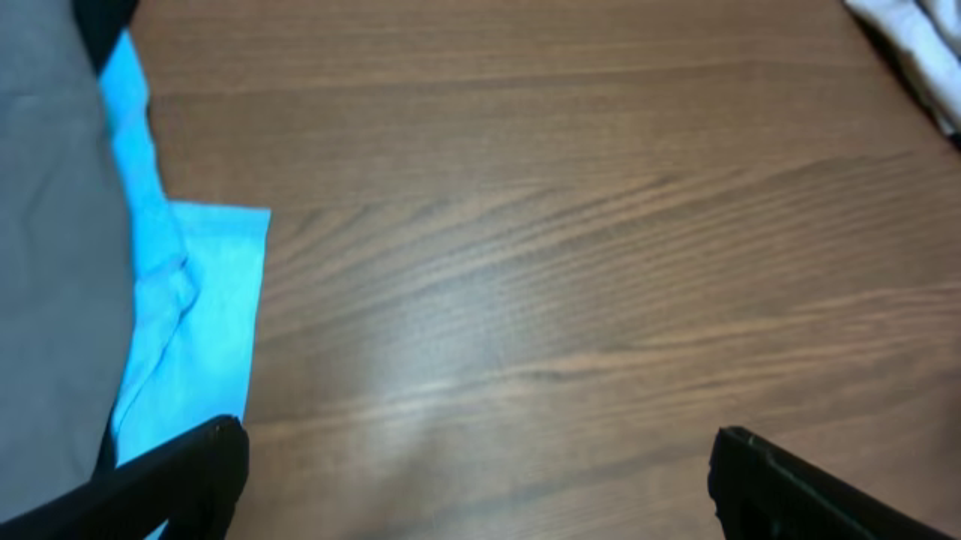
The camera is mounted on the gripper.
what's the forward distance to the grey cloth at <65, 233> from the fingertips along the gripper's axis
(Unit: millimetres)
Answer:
158 millimetres.
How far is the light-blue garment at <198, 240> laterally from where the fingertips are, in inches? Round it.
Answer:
Left: 7 inches.
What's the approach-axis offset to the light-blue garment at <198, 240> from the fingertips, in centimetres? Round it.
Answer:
19 centimetres.
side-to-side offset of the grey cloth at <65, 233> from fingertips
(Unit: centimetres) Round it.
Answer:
Left: 21 centimetres.
